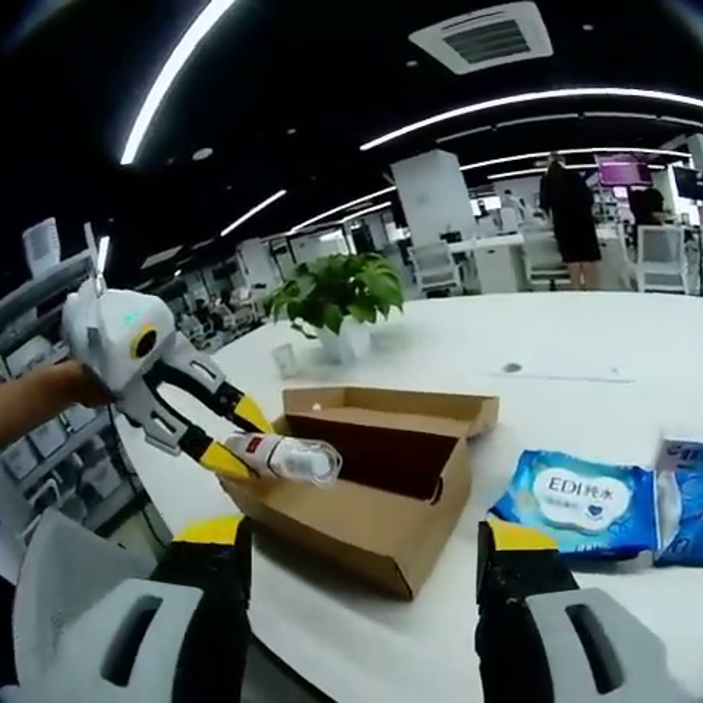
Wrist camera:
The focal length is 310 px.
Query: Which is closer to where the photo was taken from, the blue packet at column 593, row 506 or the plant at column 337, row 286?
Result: the blue packet
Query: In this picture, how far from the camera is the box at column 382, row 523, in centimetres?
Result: 33.8 centimetres
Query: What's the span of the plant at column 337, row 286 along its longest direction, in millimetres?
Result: 354 millimetres
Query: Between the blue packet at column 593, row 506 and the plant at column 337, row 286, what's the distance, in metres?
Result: 0.699 metres
